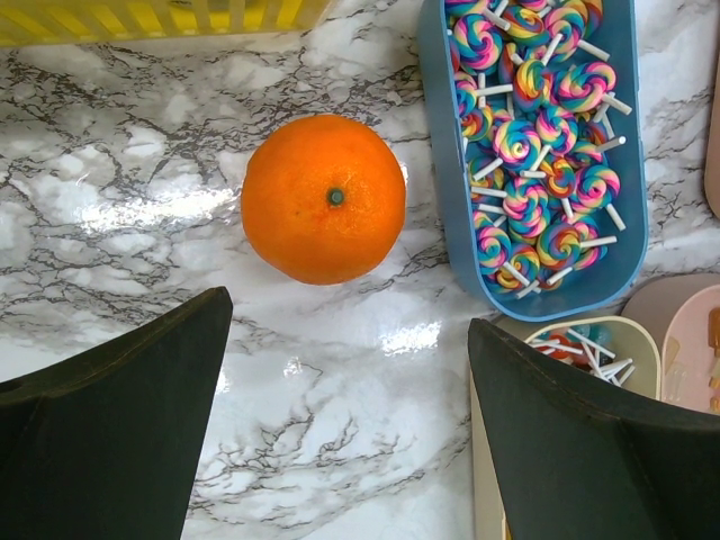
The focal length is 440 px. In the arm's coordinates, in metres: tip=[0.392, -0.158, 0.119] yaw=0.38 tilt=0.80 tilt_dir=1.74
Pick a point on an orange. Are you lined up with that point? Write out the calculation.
Orange: pixel (323, 188)
Where the gripper would land if it went straight down: (315, 292)
Error right in the picture ≈ -0.003 m
Error up in the picture ≈ 0.051 m
Picture right, in the arm's axes = (cos(yaw), sin(yaw)) = (cos(0.38), sin(0.38)) = (0.929, 0.371)
Picture up, in the arm's axes = (-sin(yaw), cos(yaw)) = (-0.371, 0.929)
Move = error right · picture right + error up · picture up = -0.003 · (0.929, 0.371) + 0.051 · (-0.371, 0.929) = (-0.022, 0.046) m
Target = tip + move = (0.392, -0.158) + (-0.022, 0.046) = (0.370, -0.112) m
Distance to move = √((-0.022)² + 0.046²) = 0.051 m
Lined up (within 0.02 m)? 0.051 ≥ 0.02, so no
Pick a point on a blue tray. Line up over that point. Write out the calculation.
Blue tray: pixel (596, 286)
Where the gripper would land if it went straight down: (315, 292)
Error right in the picture ≈ 0.156 m
Error up in the picture ≈ 0.002 m
Picture right, in the arm's axes = (cos(yaw), sin(yaw)) = (cos(0.38), sin(0.38)) = (0.929, 0.371)
Picture up, in the arm's axes = (-sin(yaw), cos(yaw)) = (-0.371, 0.929)
Move = error right · picture right + error up · picture up = 0.156 · (0.929, 0.371) + 0.002 · (-0.371, 0.929) = (0.144, 0.060) m
Target = tip + move = (0.392, -0.158) + (0.144, 0.060) = (0.536, -0.098) m
Distance to move = √(0.144² + 0.060²) = 0.156 m
Already lined up (within 0.02 m)? 0.156 ≥ 0.02, so no
